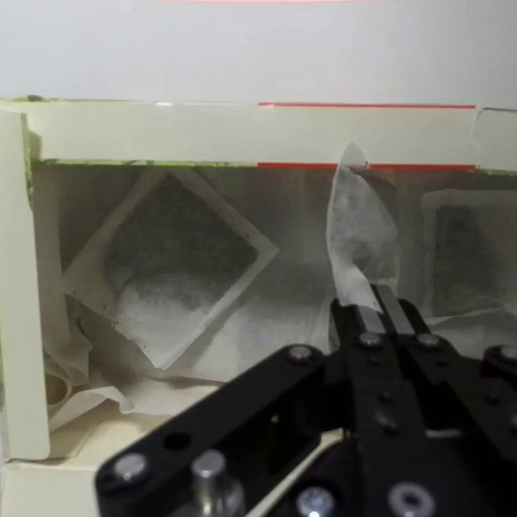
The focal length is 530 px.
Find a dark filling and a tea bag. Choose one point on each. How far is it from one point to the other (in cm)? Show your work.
Dark filling: pixel (183, 248), depth ≈ 22.2 cm
Tea bag: pixel (364, 230), depth ≈ 17.4 cm
Gap in the image plane ≈ 6.9 cm
Depth gap = 22.2 - 17.4 = 4.8 cm
Distance = √(gap in the image plane² + depth gap²) = √(6.9² + 4.8²) = 8.4 cm
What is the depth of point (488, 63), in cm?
28.4
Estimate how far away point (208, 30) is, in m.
0.281
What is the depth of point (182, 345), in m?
0.234
